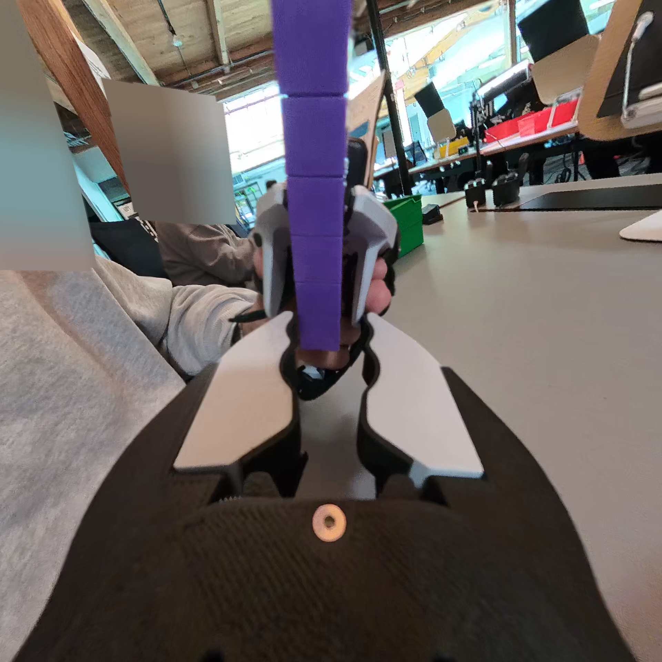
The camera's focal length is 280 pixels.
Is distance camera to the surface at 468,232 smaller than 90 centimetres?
Yes

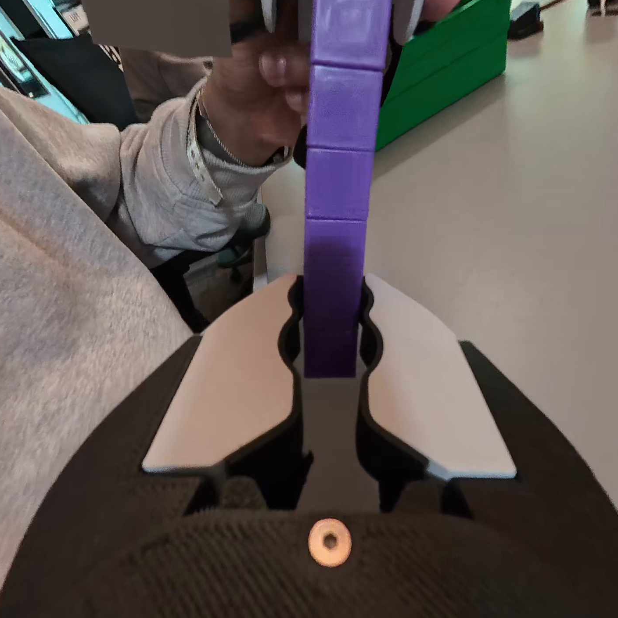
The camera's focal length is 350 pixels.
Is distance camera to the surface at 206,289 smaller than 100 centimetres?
No

